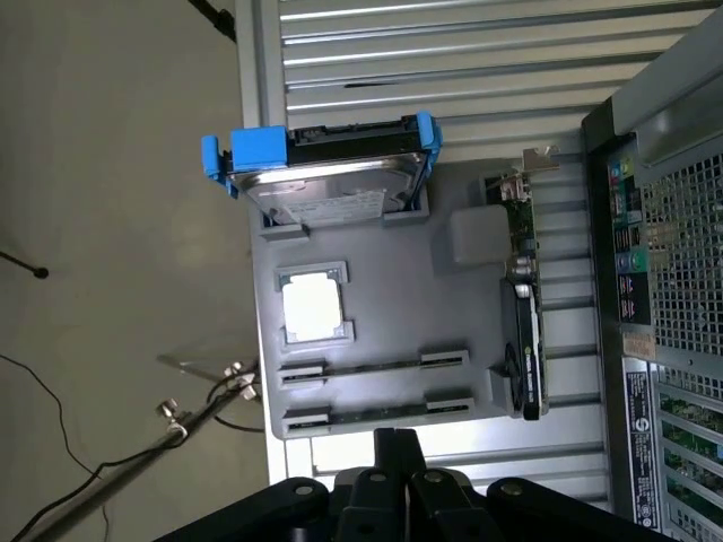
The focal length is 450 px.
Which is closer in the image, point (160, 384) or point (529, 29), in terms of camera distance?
point (529, 29)

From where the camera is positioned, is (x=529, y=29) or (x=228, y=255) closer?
(x=529, y=29)

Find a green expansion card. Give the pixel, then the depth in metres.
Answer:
(525,328), 0.279 metres

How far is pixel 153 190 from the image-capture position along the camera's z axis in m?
1.24

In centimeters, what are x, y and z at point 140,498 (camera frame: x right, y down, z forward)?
(-59.9, 60.6, 119.9)

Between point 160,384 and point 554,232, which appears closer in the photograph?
point 554,232

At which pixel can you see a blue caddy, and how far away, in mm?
[322, 168], 214 mm

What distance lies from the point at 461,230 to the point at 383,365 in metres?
0.16

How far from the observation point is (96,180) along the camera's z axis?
1247 mm

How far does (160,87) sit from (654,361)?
4.455 feet

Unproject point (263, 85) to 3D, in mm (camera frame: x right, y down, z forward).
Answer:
(-83, -164, 379)

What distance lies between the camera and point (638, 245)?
314mm

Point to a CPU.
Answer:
(311,307)

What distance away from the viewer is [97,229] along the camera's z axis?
48.85 inches

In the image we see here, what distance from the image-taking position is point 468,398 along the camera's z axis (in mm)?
335

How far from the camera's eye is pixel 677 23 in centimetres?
36.6

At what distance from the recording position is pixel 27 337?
4.055 feet

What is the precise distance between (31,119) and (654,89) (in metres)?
1.54

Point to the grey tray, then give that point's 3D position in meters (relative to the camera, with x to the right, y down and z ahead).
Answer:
(384, 294), at (0.019, 0.014, 0.355)

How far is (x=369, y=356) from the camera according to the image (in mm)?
353

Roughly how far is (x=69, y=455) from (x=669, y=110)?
149.6 centimetres
